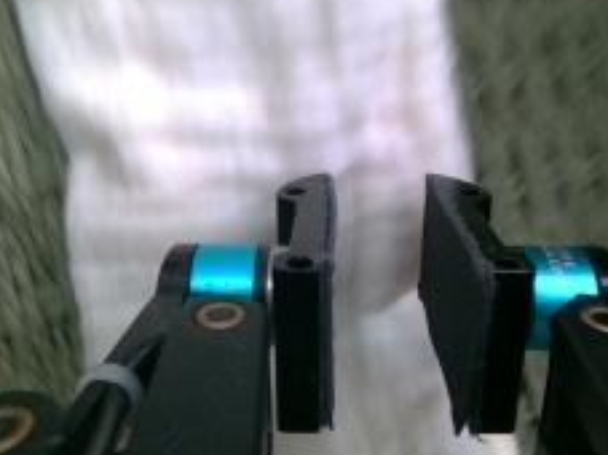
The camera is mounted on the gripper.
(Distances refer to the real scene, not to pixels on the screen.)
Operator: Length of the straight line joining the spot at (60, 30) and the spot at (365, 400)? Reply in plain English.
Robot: About 10.3 cm.
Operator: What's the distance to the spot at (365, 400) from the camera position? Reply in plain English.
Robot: I'd say 13.7 cm.
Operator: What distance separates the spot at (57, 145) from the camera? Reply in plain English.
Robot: About 11.6 cm from the camera.
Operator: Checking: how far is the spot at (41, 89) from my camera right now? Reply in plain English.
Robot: I'd say 11.5 cm.
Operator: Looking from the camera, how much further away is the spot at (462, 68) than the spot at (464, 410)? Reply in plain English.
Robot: The spot at (462, 68) is 4.7 cm farther back.
